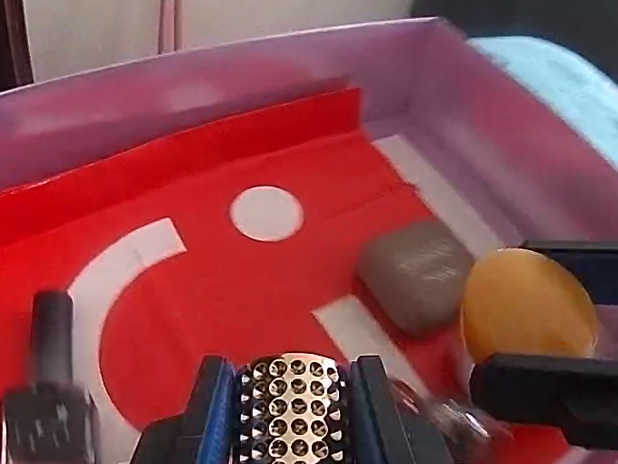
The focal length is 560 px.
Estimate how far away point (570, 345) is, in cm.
12.2
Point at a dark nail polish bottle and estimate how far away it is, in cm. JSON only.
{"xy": [48, 407], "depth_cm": 16.8}
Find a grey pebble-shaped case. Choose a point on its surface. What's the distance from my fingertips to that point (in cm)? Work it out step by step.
Where the fingertips would meet: pixel (286, 377), depth ≈ 13.1 cm
Grey pebble-shaped case: pixel (416, 275), depth ≈ 22.6 cm
Forward = object depth - fingertip depth = 22.6 - 13.1 = 9.5 cm
Right of the fingertips ≈ 5.3 cm
Down from the fingertips ≈ -1.7 cm
Distance = sqrt(forward^2 + right^2 + down^2) = sqrt(9.5^2 + 5.3^2 + (-1.7)^2) = 11.0 cm
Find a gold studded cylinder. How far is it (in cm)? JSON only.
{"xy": [291, 434], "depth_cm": 10.5}
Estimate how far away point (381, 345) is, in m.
0.224
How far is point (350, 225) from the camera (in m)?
0.265
